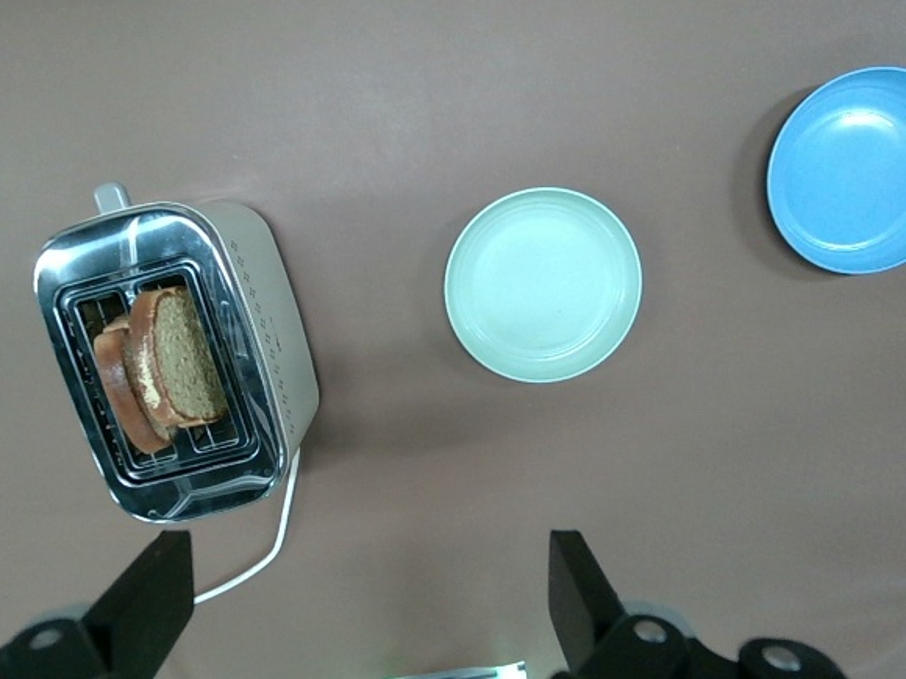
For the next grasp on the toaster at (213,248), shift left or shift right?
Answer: left
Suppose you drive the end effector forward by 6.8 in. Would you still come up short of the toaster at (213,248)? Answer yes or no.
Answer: yes
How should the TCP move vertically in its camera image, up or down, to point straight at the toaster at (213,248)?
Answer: up
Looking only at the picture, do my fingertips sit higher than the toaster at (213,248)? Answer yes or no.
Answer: no
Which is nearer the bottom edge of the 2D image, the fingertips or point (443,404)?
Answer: the fingertips
